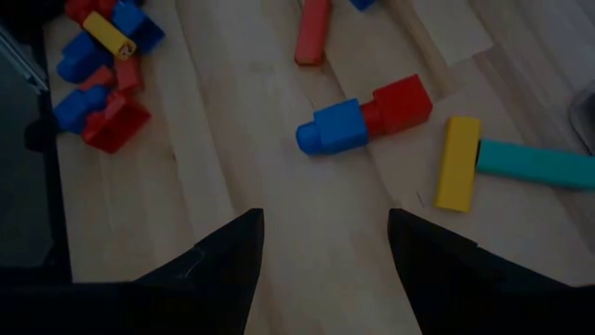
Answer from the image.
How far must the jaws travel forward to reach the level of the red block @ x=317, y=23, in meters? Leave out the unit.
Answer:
0.227
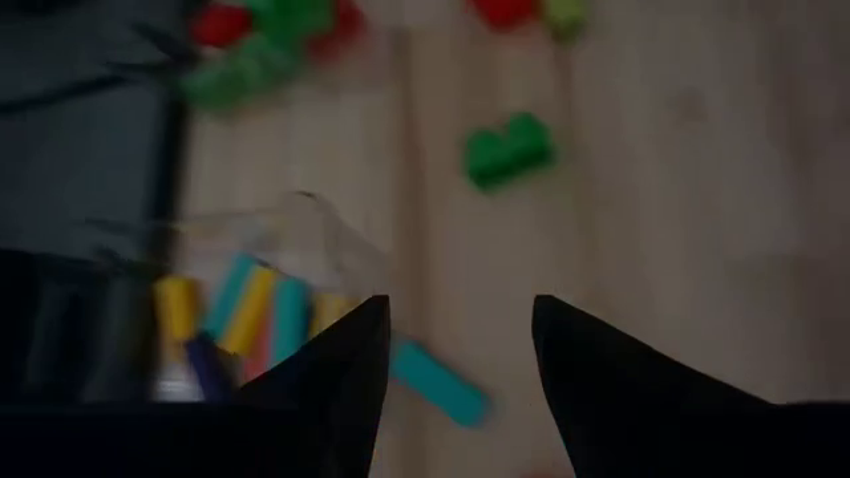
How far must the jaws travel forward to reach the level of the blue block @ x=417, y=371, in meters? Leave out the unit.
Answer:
0.162
